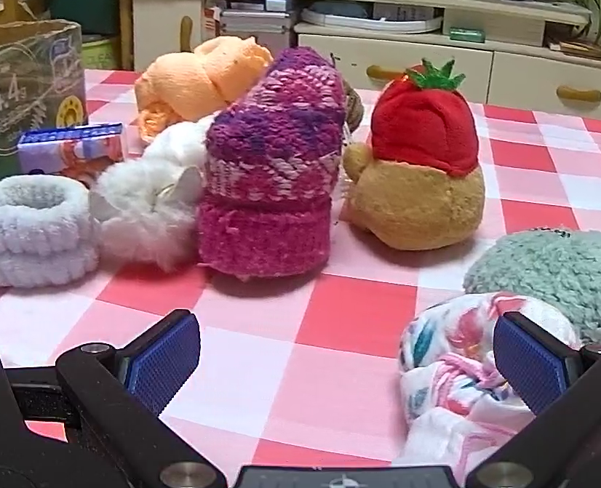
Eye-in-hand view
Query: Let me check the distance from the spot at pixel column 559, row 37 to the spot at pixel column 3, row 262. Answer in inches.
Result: 54.5 in.
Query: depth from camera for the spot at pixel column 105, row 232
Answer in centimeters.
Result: 25.8 cm.
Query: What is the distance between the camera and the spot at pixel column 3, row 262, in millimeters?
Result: 247 mm.
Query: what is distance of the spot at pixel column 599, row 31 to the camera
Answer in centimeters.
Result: 114.1 cm.
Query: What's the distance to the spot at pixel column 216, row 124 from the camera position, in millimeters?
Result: 240 mm.
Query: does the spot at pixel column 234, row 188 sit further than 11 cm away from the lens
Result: Yes.
